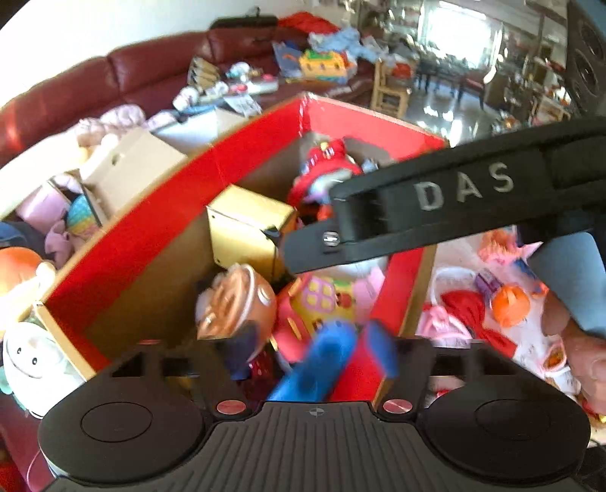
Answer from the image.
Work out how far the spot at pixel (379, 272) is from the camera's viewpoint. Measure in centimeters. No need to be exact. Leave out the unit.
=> 34
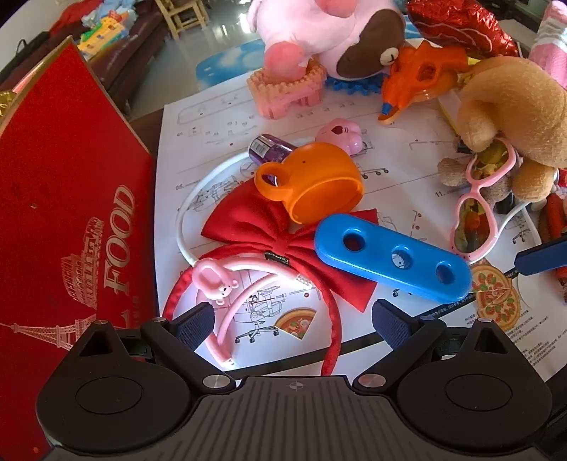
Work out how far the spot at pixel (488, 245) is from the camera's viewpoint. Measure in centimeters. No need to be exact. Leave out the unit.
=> 16
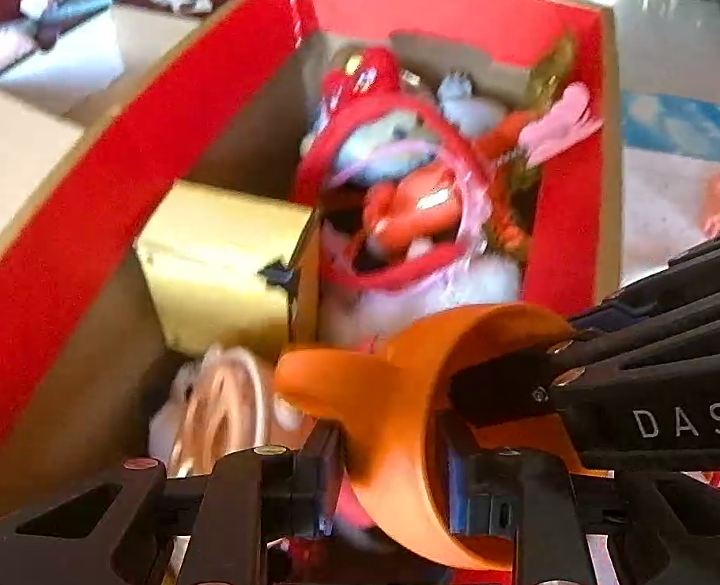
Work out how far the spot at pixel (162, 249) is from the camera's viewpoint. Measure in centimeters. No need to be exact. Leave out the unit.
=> 33
